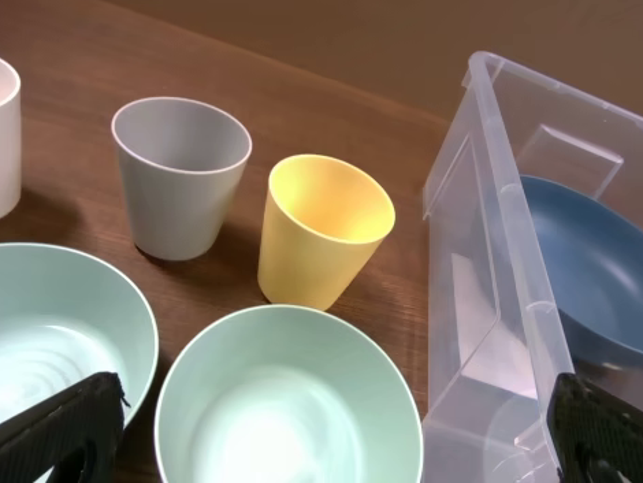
Approach-axis distance from fingertips to the green bowl near (287,408), please. Give it in centimeters. Number only.
Answer:
10.6
Could you tell me the side and height adjustment to line the gripper up with the green bowl near (287,408)? Give it in centimeters. Number only. Use signs: + is right and up.
Answer:
[-2.8, -11.9]
Which way should I jog the tool to line it up with the grey cup near (184,145), left or right?
Answer:
left
Sideways adjustment for the yellow cup near (330,214)? Give it in centimeters. Number only. Positive means right.
Answer:
-0.6
What is the projected distance from the fingertips to the grey cup near (184,145) along the approach direction? Give it in centimeters. Number only.
Answer:
22.1
What forward advance puts the fingertips level with the yellow cup near (330,214)? Give it in centimeters. Number only.
Answer:
20.7
